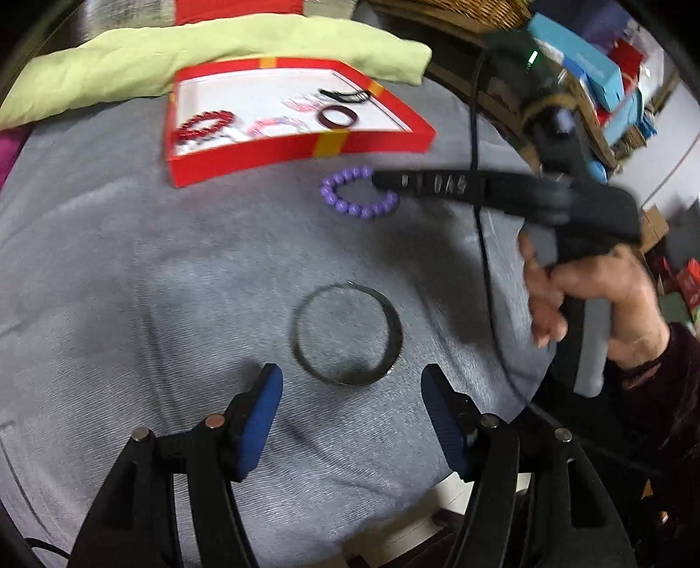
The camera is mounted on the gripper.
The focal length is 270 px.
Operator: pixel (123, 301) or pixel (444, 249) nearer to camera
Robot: Pixel (123, 301)
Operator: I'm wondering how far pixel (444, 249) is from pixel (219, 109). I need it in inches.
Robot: Around 11.1 inches
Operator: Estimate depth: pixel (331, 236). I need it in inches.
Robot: Around 6.9 inches
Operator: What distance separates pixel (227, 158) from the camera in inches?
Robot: Around 6.5 inches
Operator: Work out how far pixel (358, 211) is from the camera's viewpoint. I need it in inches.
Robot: Around 7.3 inches
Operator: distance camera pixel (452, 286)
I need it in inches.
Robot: Around 7.4 inches
